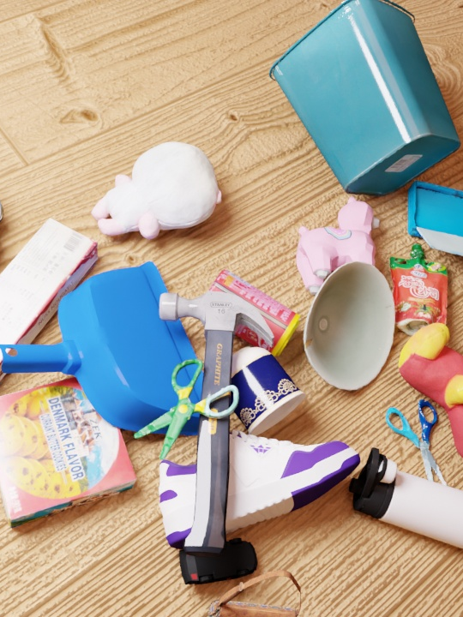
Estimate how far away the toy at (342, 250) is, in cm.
111.8
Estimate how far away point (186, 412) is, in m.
0.860
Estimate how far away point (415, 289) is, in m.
1.116
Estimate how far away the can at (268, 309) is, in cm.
102.7
